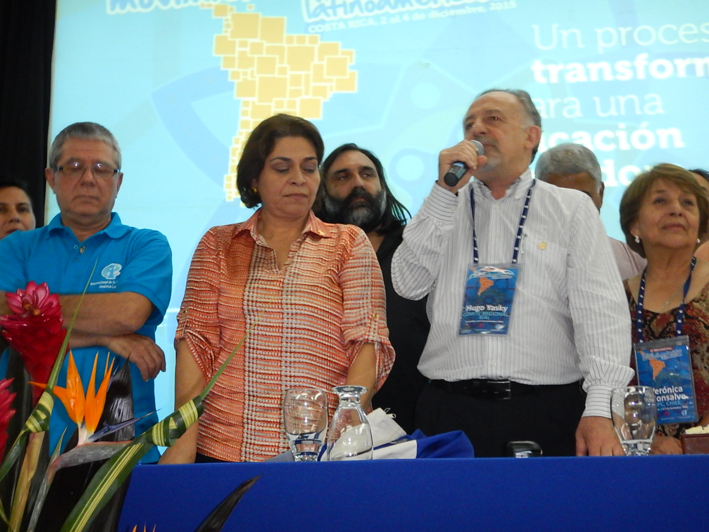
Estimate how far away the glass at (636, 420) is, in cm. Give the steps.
Endpoints: (633, 386), (635, 455)
Real size ≈ 12.6 cm
Size in the image = sqrt((635 - 633)^2 + (455 - 386)^2) = 69 px
Focal length ≈ 1070 px
Depth = focal length * real size / size in the image = 1070 * 12.6 / 69 = 195.4 cm
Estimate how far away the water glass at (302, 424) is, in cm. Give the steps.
Endpoints: (305, 387), (305, 461)
Real size ≈ 13.6 cm
Size in the image = 461 - 387 = 74 px
Depth = focal length * real size / size in the image = 1070 * 13.6 / 74 = 196.6 cm
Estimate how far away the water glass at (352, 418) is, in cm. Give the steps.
Endpoints: (350, 385), (349, 460)
Real size ≈ 13.7 cm
Size in the image = sqrt((350 - 349)^2 + (460 - 385)^2) = 75 px
Depth = focal length * real size / size in the image = 1070 * 13.7 / 75 = 195.5 cm
